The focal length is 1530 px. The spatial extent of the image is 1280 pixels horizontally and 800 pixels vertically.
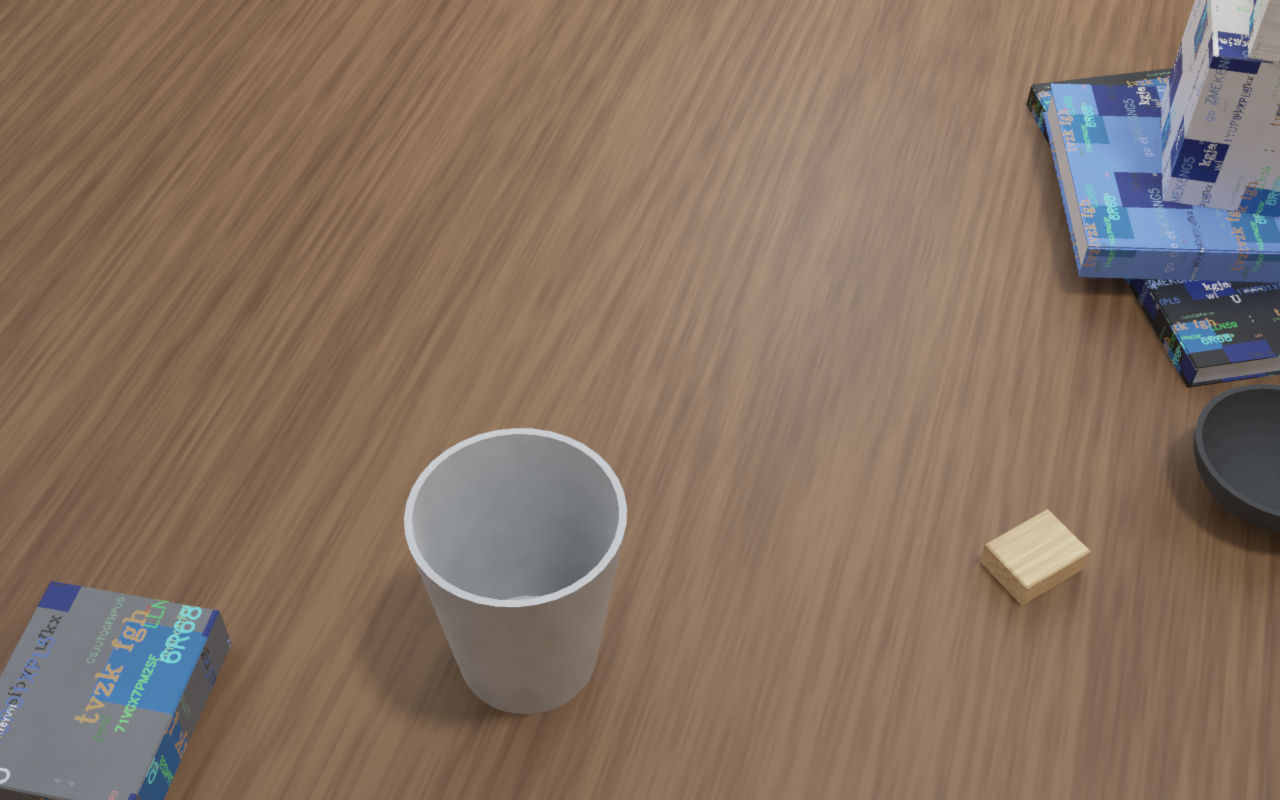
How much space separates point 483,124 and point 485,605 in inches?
16.58

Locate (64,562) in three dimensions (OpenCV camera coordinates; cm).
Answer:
(-26.4, 7.5, 70.3)

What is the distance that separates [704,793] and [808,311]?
285 mm

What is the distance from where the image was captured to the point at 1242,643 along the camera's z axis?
680 mm

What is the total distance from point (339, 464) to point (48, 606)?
0.150m

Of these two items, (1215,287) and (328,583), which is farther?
(1215,287)

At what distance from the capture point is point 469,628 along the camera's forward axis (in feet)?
1.944

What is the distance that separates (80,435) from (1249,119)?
1.977 ft

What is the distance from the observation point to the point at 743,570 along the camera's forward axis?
0.703 m

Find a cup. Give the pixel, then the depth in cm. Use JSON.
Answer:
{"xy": [519, 547], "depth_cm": 66.7}

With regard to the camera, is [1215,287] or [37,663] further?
[1215,287]

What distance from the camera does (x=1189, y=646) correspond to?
678 mm

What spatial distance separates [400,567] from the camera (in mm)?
703

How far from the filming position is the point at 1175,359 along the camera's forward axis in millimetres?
787

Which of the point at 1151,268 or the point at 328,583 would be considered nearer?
the point at 328,583

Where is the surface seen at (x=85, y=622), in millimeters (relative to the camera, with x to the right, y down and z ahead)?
(-235, 94, 649)

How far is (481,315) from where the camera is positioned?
809 mm

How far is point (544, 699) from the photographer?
0.644 metres
